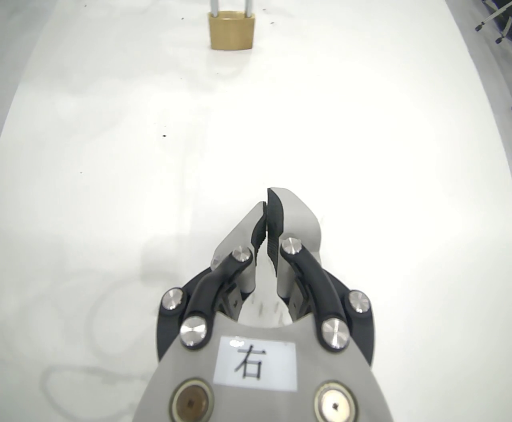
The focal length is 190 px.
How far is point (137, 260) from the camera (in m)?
0.146
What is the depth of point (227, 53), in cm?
20.7
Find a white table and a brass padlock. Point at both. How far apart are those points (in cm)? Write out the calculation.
White table: at (360, 120), depth ≈ 20.8 cm
Brass padlock: at (232, 32), depth ≈ 18.9 cm
Offset across the image ≈ 16.2 cm
Depth offset = 20.8 − 18.9 = 1.9 cm
Straight-line distance = √(offset across the image² + depth offset²) = √(16.2² + 1.9²) = 16.3 cm
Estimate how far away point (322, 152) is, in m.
0.191
